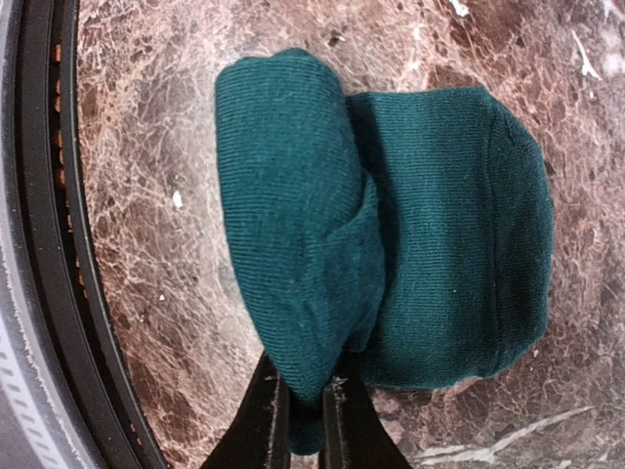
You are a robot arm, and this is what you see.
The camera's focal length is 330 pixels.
sideways offset of the dark teal-green fabric sock at x=428, y=258 from fingertips	Right by 0.032 metres
approach-axis distance from the fingertips to the dark teal-green fabric sock at x=428, y=258	0.017 metres
